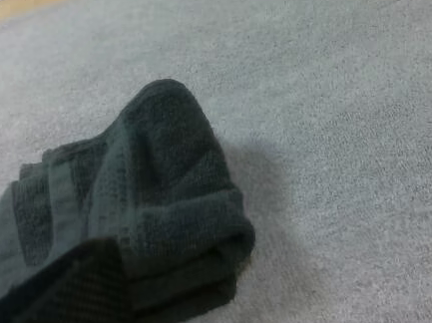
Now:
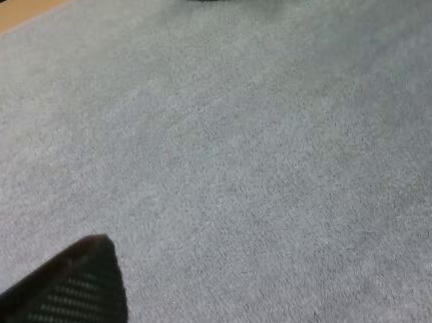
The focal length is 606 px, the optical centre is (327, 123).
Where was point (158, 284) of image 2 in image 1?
[348, 119]
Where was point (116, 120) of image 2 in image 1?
[334, 0]
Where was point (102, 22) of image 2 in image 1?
out of view
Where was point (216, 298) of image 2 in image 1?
[400, 137]
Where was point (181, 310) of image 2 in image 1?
[365, 141]
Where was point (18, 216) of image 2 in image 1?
[243, 58]
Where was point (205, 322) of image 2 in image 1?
[385, 153]
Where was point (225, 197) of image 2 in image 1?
[422, 64]
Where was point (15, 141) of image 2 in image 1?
[251, 8]
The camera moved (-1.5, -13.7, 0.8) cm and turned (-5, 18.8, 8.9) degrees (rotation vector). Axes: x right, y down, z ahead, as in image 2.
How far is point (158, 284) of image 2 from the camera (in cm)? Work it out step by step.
Same point in image 1: (348, 119)
Lens distortion: small
Without the rotation = (348, 119) rotated by (5, -18.8, -8.9) degrees = (139, 77)
Parallax in y = 77 − 284 = -207 px
Pixels from centre = 77 − 123 = -46 px
Depth = (focal length × move down − pixels from centre × move ahead) ÷ parallax = (606 × (-13.7) − (-46) × 0.8) ÷ (-207) = (-8302.2 − (-36.8)) ÷ (-207) = -8265.4 ÷ (-207) = 39.9 cm
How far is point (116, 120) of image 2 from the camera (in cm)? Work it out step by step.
Same point in image 1: (334, 0)
Lens distortion: small
Without the rotation = (334, 0) rotated by (5, -18.8, -8.9) degrees = (101, -49)
Parallax in y = -49 − 120 = -169 px
Pixels from centre = -49 − 123 = -172 px
Depth = (focal length × move down − pixels from centre × move ahead) ÷ parallax = (606 × (-13.7) − (-172) × 0.8) ÷ (-169) = (-8302.2 − (-137.6)) ÷ (-169) = -8164.6 ÷ (-169) = 48.3 cm
